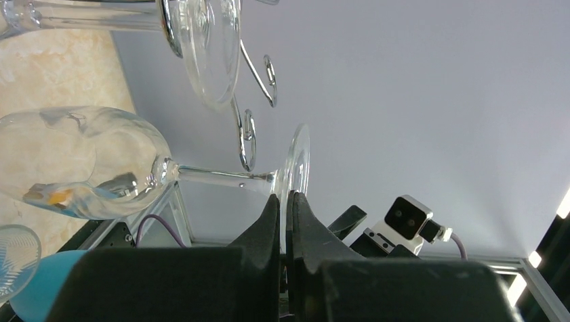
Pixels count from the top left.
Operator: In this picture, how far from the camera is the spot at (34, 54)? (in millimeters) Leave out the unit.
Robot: 392
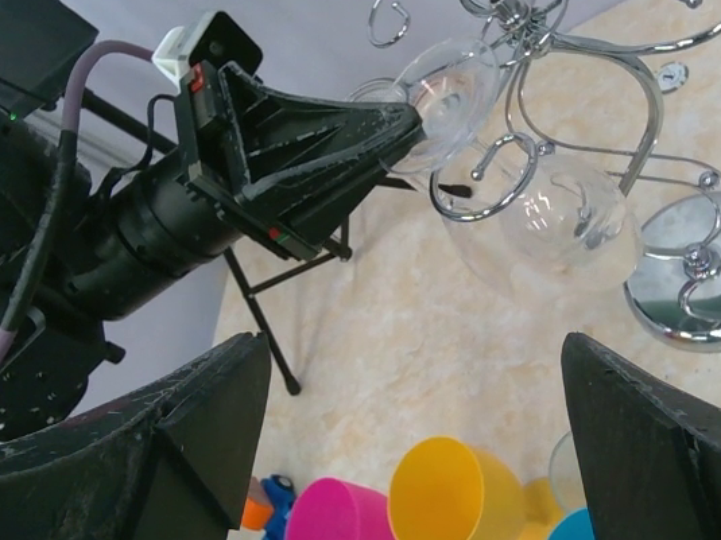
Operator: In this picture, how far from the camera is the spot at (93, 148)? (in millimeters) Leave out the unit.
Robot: 1005
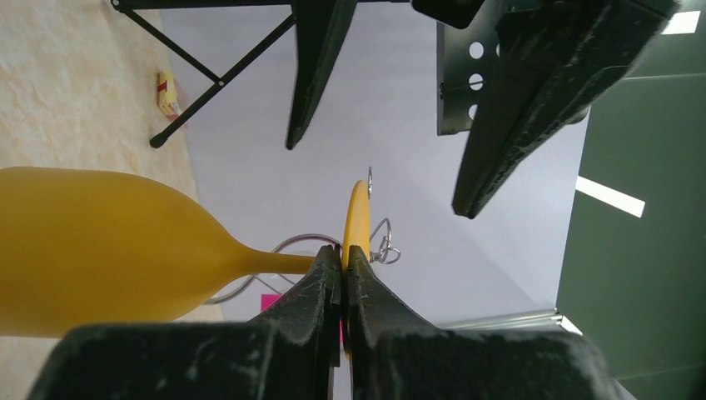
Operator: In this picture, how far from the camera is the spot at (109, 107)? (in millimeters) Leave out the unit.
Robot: 467
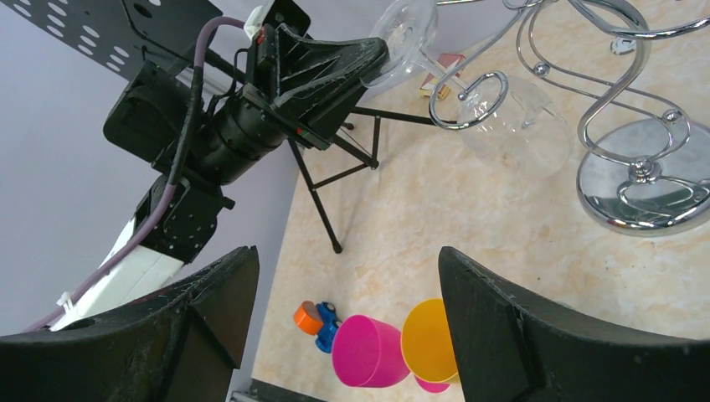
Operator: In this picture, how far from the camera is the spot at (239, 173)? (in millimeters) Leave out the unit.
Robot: 342
